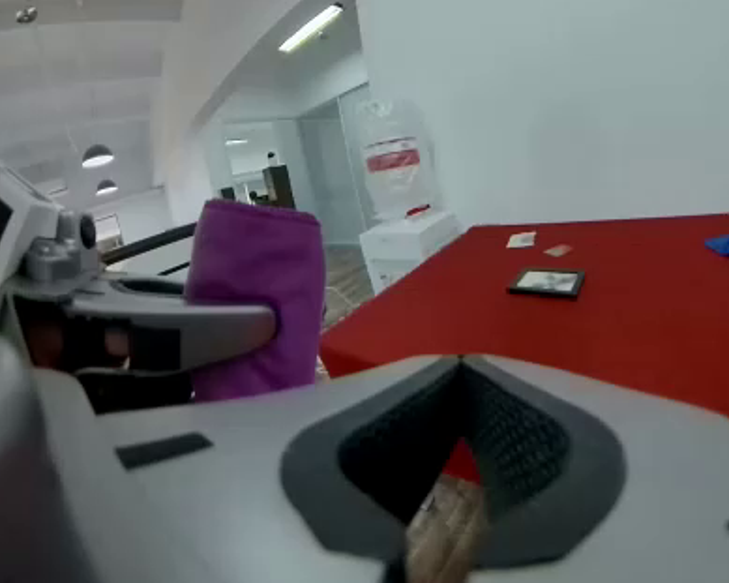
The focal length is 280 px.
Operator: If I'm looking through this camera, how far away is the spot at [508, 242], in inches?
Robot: 33.3 inches.
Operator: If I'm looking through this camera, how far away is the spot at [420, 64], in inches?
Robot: 37.0 inches.
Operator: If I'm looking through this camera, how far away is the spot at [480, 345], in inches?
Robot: 18.5 inches.
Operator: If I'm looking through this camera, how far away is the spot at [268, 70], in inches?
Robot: 151.7 inches.
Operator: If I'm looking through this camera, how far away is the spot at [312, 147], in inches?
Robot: 179.5 inches.
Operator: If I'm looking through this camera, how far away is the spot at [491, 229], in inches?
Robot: 40.0 inches.
